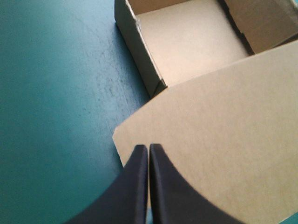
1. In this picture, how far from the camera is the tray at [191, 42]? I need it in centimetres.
45.4 centimetres
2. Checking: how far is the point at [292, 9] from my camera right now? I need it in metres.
0.373 metres
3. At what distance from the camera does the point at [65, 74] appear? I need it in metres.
0.396 metres
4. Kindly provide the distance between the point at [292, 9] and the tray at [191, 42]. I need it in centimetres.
17.1 centimetres
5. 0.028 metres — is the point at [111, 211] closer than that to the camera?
no
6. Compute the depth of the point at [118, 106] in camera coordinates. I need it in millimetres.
393 millimetres
